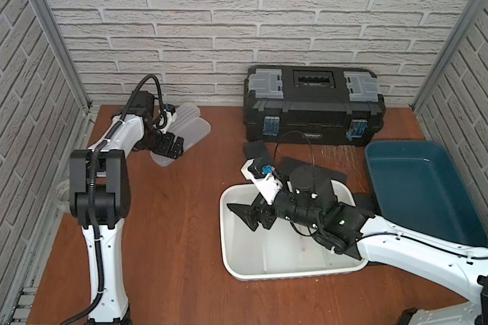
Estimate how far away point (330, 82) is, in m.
1.05
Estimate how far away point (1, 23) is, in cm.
82.2
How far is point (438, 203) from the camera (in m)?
1.00
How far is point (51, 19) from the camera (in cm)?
99.6
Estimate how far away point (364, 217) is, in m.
0.60
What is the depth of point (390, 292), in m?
0.84
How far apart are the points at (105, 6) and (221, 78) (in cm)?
41.6
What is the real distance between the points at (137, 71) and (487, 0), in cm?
104.2
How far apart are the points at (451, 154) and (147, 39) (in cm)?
101.5
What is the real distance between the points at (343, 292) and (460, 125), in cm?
61.7
